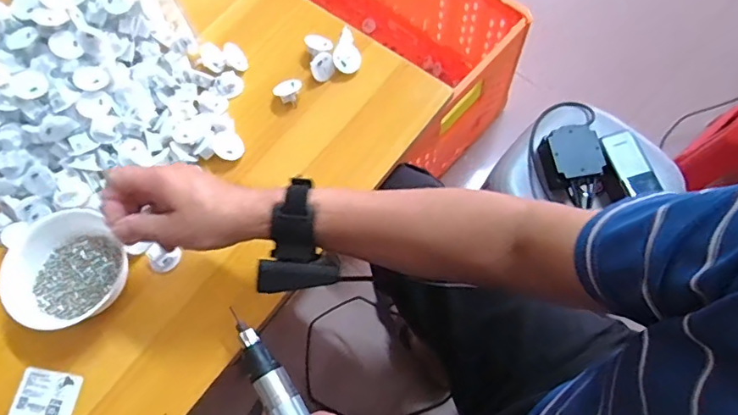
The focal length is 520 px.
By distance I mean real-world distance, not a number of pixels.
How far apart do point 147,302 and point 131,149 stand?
0.535 ft

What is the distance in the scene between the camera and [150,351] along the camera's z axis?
20.53 inches

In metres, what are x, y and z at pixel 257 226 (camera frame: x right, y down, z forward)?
(-0.090, 0.016, 0.428)

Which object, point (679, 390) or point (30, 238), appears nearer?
point (679, 390)

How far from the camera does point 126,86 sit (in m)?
0.582

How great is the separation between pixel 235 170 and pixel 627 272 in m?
0.423

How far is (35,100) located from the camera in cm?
56.6

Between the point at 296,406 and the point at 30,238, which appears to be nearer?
the point at 296,406

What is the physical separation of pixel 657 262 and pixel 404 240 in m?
0.194

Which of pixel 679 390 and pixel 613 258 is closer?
pixel 679 390

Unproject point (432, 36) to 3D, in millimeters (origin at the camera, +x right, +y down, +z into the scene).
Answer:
(145, -380, 1168)

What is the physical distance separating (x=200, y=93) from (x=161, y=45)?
7.6cm

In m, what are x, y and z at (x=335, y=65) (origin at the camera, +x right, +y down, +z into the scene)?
(-0.038, -0.165, 0.616)

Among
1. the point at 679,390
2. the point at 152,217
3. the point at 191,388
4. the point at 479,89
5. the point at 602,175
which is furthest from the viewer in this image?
the point at 479,89

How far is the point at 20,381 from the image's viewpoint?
51.4 centimetres

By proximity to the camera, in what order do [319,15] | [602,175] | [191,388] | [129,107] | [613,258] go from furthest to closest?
[602,175] > [319,15] > [129,107] > [191,388] > [613,258]

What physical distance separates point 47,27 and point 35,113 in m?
0.092

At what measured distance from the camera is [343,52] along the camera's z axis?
0.618 m

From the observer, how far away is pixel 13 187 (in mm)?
573

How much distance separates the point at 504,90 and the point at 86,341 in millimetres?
887

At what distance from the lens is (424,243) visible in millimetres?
419

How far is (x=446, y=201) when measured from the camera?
16.49 inches

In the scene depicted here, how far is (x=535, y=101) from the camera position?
3.854 feet
